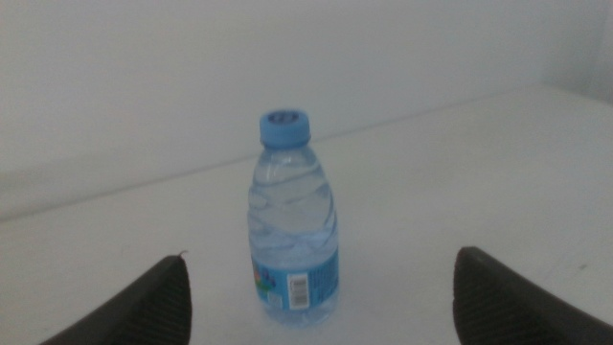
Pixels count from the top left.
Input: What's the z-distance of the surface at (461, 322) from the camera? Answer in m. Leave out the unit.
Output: 0.113
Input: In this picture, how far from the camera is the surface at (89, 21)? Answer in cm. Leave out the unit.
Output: 42.3
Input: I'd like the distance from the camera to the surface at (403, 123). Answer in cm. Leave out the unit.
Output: 63.2
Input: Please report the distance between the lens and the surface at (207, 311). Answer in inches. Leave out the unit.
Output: 13.8
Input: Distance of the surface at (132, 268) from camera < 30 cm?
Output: no
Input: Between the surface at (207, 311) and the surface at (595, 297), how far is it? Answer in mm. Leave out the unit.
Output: 306
